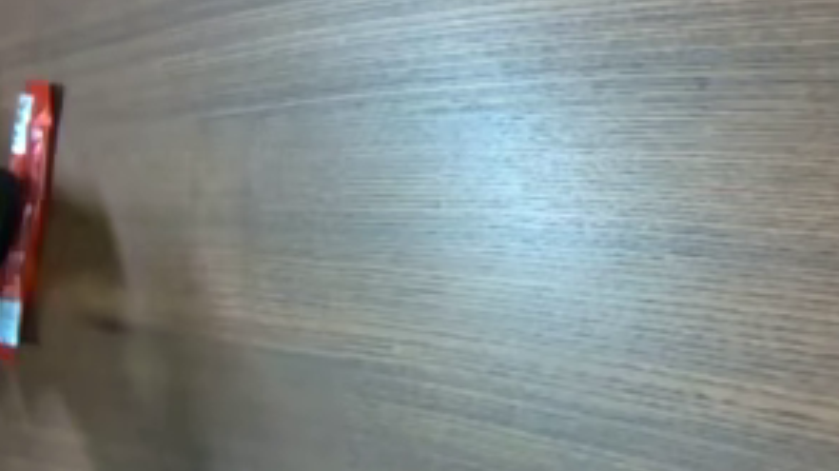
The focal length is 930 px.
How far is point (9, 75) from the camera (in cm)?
53.1
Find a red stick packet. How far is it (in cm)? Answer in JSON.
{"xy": [35, 107], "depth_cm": 50.7}
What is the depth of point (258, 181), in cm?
41.3
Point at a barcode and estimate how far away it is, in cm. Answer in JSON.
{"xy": [4, 306], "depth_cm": 52.3}
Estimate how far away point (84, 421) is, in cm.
49.0
